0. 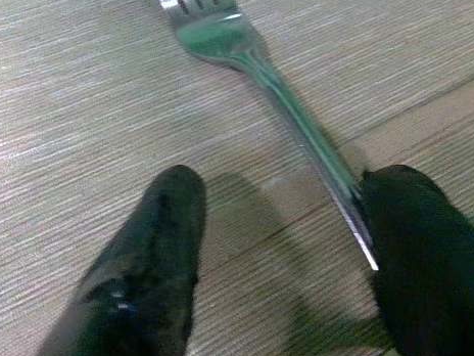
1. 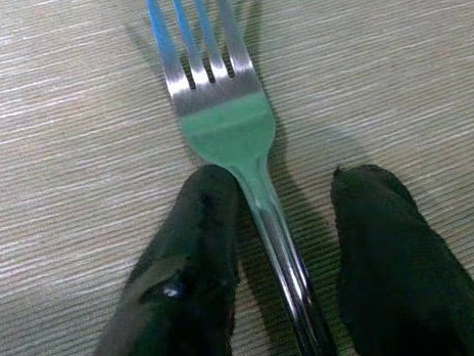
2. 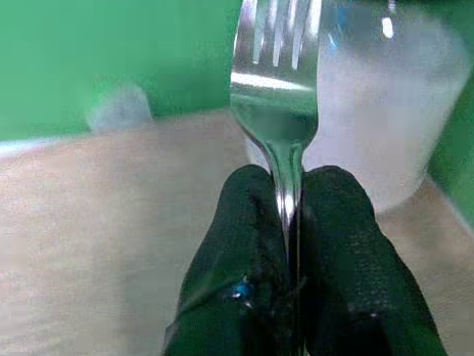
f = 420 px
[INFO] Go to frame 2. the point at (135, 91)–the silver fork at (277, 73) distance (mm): 192
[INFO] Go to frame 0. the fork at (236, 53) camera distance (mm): 138
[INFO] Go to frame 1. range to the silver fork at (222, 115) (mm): 112
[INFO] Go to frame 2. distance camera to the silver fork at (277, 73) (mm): 108
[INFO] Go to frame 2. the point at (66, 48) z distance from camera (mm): 251
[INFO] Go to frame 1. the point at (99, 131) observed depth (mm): 117
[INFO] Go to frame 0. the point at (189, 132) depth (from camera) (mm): 127
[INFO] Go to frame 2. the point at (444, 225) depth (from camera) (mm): 245
